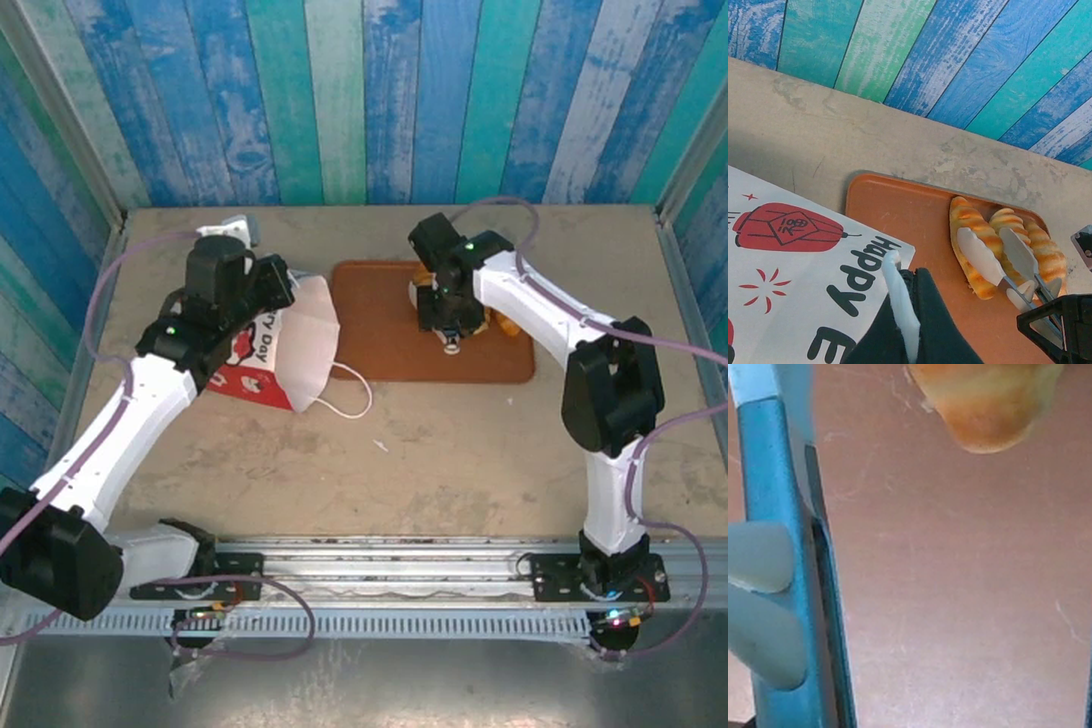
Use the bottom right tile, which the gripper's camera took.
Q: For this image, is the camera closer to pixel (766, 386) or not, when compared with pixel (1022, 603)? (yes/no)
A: yes
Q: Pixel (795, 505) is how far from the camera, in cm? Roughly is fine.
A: 8 centimeters
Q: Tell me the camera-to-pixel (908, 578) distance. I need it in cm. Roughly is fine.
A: 19 centimeters
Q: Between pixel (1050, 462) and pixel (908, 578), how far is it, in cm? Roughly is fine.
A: 5 centimeters
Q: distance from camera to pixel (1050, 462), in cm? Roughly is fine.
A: 17 centimeters
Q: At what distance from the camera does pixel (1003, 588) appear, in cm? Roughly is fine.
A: 18 centimeters
